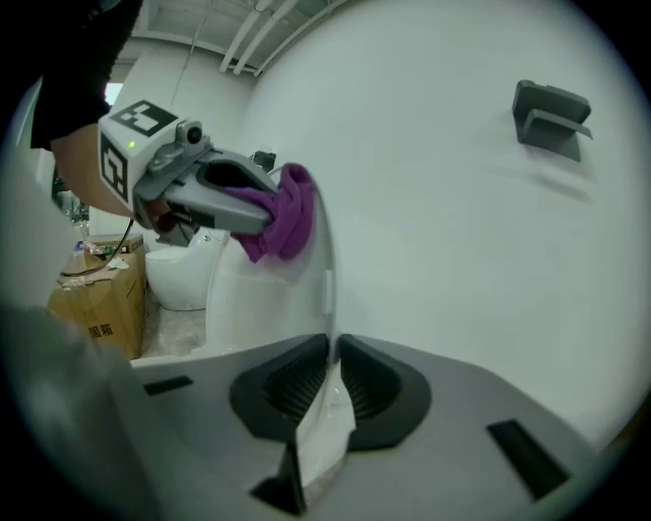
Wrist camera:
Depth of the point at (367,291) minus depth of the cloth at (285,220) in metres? 0.284
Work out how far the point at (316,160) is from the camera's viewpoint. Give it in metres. 0.519
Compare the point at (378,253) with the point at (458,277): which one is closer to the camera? point at (458,277)
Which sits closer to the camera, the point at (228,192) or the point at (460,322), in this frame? point at (228,192)
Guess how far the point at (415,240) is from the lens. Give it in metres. 0.323
